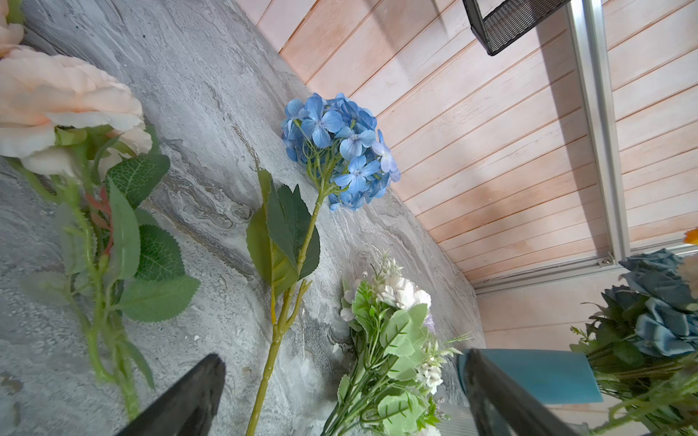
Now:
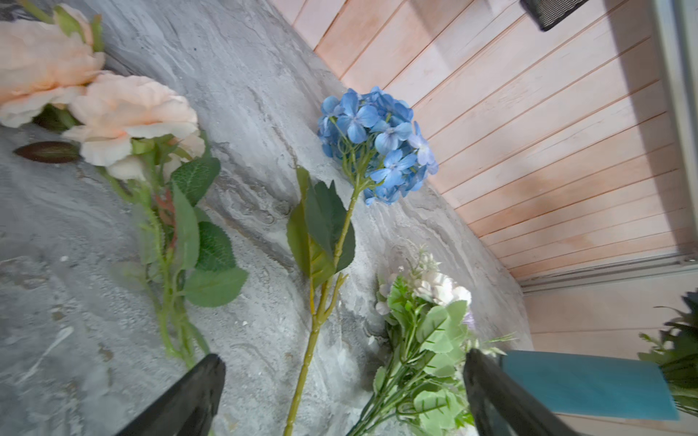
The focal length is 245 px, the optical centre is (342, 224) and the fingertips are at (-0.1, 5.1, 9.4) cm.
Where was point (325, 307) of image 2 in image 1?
[288, 316]
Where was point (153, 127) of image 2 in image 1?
[85, 116]
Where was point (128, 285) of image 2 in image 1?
[47, 300]
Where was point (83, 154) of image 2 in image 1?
out of view
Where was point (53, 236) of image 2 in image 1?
out of view
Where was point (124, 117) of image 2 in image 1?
[46, 101]
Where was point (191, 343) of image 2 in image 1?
[128, 365]
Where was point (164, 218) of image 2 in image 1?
[97, 221]
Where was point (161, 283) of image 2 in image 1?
[91, 297]
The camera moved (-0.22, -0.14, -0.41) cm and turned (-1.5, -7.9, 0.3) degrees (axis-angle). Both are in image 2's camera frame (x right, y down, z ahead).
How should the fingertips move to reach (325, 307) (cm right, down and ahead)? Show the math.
In image 1: (288, 316)
Lens distortion: small
Corrected for the turn = (288, 316) rotated by (1.5, 7.9, -0.3) degrees = (323, 307)
Parallax in x = 323 - 325 = -2 px, too small to triangulate
Depth by eye ~ 27.0 cm
Right of the camera ~ -1.8 cm
Down from the camera ~ 8.5 cm
Offset = (right, down, depth) - fingertips = (-1.8, 8.5, 27.0) - (-0.1, 5.1, 9.4) = (-1.7, 3.4, 17.6) cm
Would the fingertips close on that exact spot? no
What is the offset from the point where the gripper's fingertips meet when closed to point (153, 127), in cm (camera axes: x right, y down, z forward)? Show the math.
In image 1: (85, 116)
Lens distortion: small
Corrected for the turn = (85, 116) rotated by (1.5, 7.9, -0.3) degrees = (145, 123)
Parallax in x = 145 - 153 = -8 px, too small to triangulate
Depth by eye ~ 16.4 cm
Right of the camera ~ -12.7 cm
Down from the camera ~ -6.1 cm
Offset = (right, down, depth) - fingertips = (-12.7, -6.1, 16.4) - (-0.1, 5.1, 9.4) = (-12.6, -11.2, 7.0) cm
Would the fingertips close on that exact spot? no
